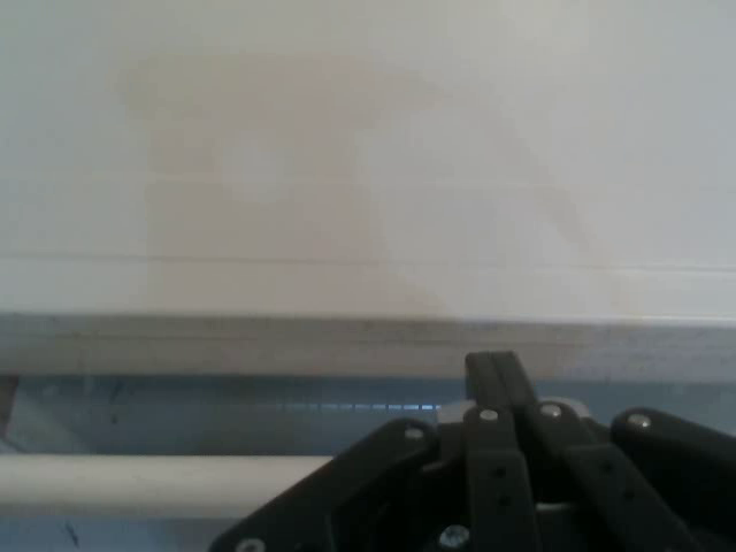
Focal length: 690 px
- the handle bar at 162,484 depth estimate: 0.22 metres
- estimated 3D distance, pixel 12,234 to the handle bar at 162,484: 0.10 metres
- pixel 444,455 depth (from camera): 0.13 metres
